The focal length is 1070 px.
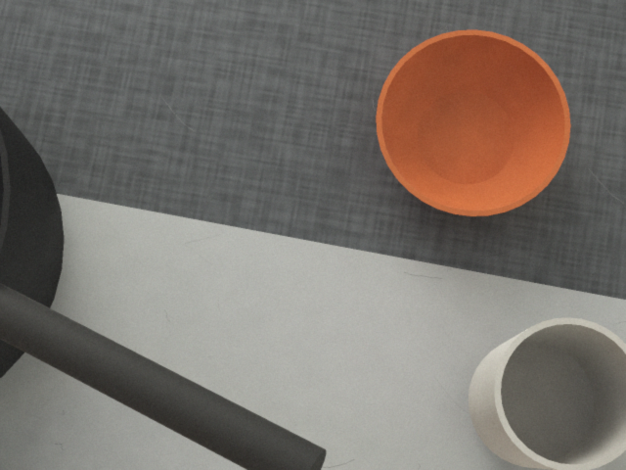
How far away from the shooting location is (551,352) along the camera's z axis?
0.577 metres

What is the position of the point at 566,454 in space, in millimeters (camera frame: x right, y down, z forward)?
(134, 116, 563)

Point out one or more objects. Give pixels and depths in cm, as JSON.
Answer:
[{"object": "bowl", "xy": [472, 122], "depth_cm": 60.5}]

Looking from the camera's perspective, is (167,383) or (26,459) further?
(26,459)

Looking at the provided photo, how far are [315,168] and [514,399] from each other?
16.8cm

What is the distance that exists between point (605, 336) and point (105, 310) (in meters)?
0.266

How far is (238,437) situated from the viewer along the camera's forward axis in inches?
17.18

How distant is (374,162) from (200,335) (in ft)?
0.452

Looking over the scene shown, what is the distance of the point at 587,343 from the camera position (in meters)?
0.528

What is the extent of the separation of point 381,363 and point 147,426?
5.15 inches

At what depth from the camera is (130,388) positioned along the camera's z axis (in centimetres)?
45.1

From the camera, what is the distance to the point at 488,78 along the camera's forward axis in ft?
1.983

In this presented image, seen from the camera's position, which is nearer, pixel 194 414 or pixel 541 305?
pixel 194 414

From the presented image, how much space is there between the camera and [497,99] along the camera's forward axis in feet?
1.991

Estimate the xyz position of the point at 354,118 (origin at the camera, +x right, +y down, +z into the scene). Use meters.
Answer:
(0.024, -0.066, 0.611)

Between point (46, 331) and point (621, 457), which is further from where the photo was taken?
point (621, 457)

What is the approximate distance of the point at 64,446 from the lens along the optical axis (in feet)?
1.881

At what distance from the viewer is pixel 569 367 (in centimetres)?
57.5
